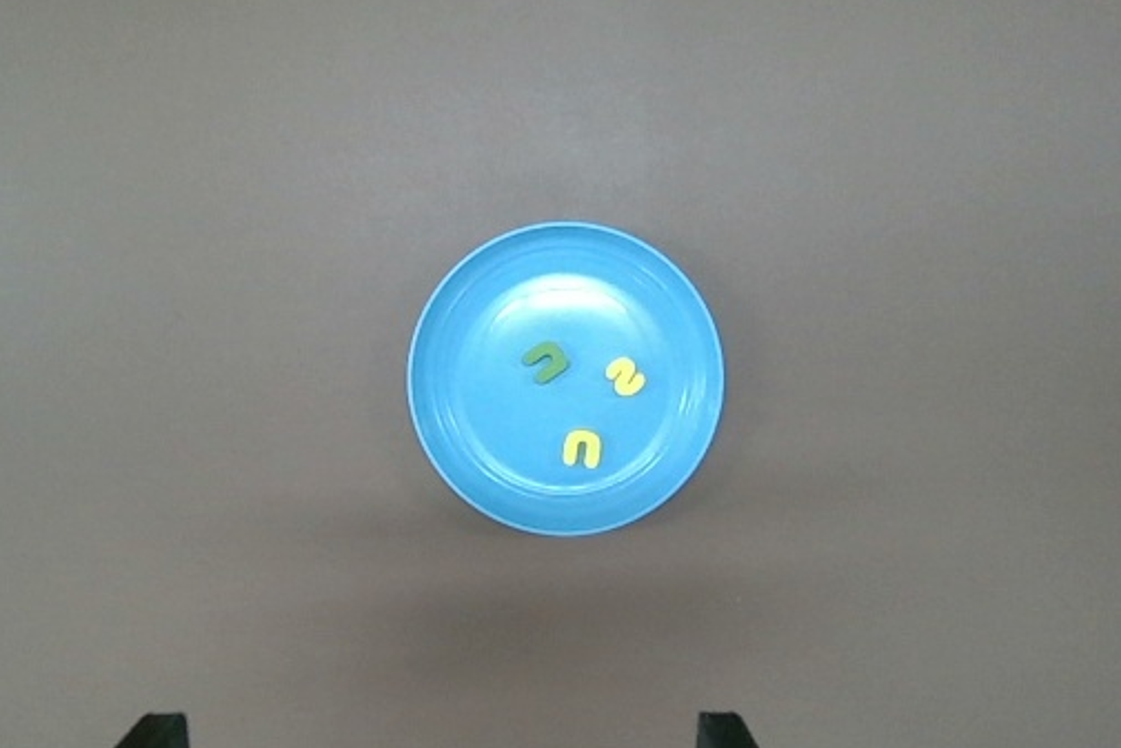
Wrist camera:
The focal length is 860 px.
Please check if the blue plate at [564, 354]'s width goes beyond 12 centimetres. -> yes
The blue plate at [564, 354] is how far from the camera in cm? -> 55.4
